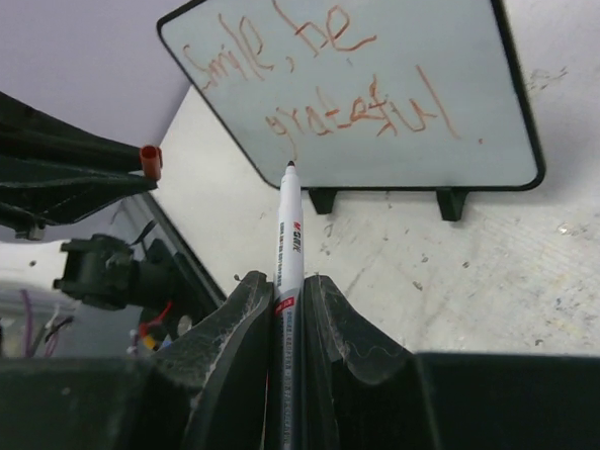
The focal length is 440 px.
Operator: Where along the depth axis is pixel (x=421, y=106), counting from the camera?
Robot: It's about 31 cm away.
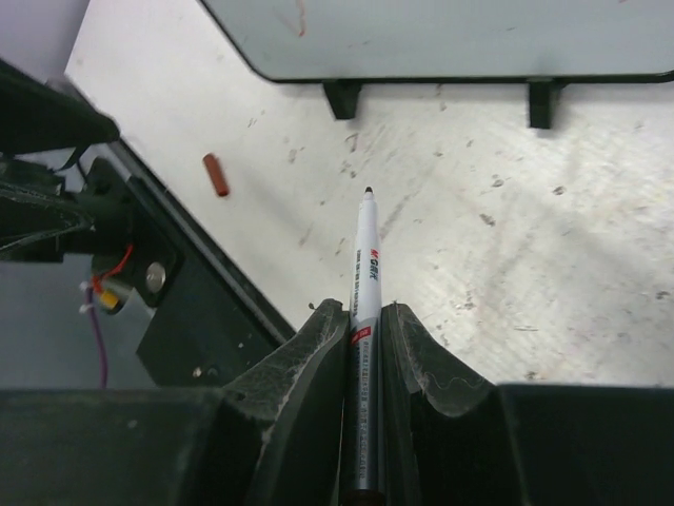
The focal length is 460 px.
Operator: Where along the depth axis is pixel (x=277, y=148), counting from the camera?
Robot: It's about 39 cm away.
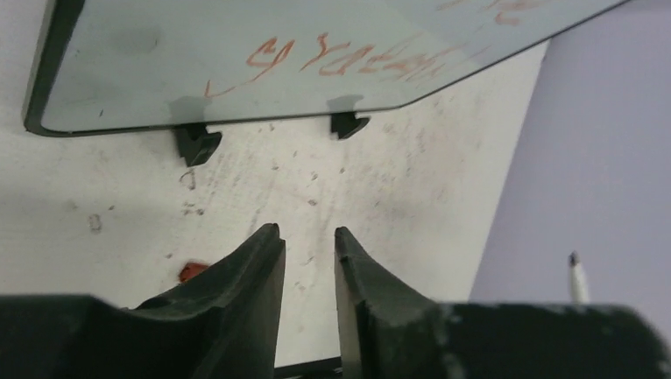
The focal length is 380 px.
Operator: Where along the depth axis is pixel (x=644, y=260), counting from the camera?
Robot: It's about 66 cm away.
